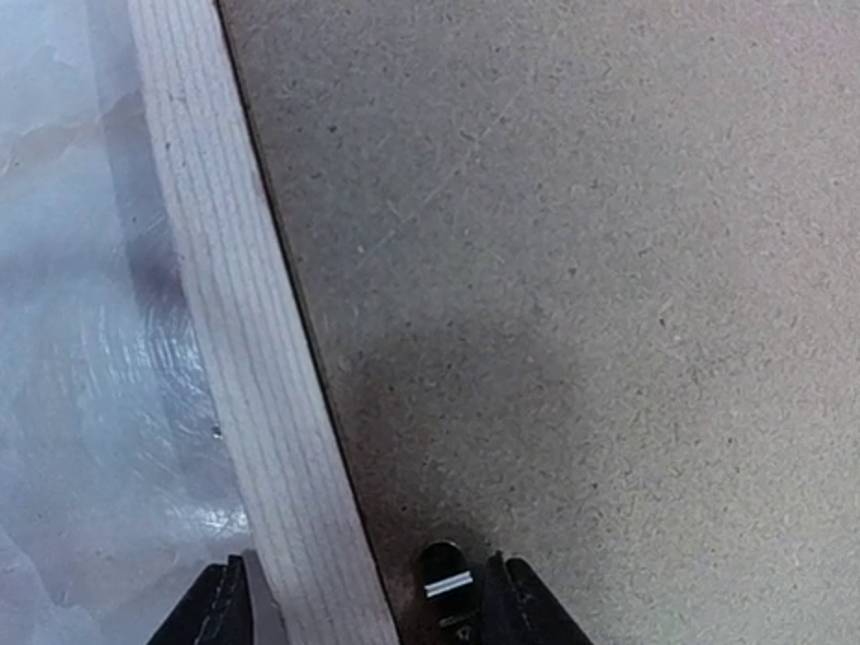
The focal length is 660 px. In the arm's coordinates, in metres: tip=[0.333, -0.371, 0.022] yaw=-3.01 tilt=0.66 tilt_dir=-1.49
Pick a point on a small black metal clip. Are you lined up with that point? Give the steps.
Small black metal clip: pixel (449, 586)
Where the gripper would land if lowered straight down: (363, 592)
Gap right in the image ≈ 0.015 m
Gap up in the image ≈ -0.001 m
Image right, in the arm's axes = (cos(yaw), sin(yaw)) = (cos(-3.01), sin(-3.01)) = (-0.991, -0.131)
Image up, in the arm's axes = (-sin(yaw), cos(yaw)) = (0.131, -0.991)
Move = gap right · image right + gap up · image up = 0.015 · (-0.991, -0.131) + (-0.001) · (0.131, -0.991) = (-0.015, -0.001) m
New position = tip + move = (0.333, -0.371) + (-0.015, -0.001) = (0.318, -0.372) m
Distance to move = √((-0.015)² + (-0.001)²) = 0.015 m
Lined up (within 0.02 m)? 0.015 < 0.02, so yes
